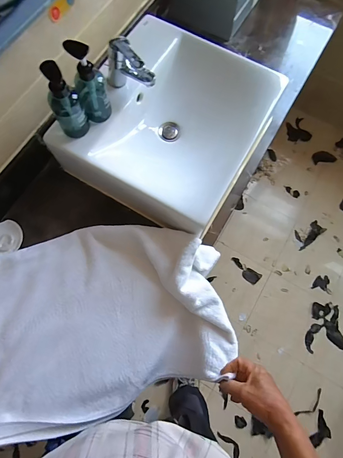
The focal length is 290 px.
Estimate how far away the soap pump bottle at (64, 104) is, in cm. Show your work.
Edges: (46, 60), (80, 137)
True size ≈ 19.3 cm
Apparent size = √((80 - 46)² + (137 - 60)²) = 84 px
Depth = focal length · true size / apparent size = 290 · 19.3 / 84 = 66.6 cm
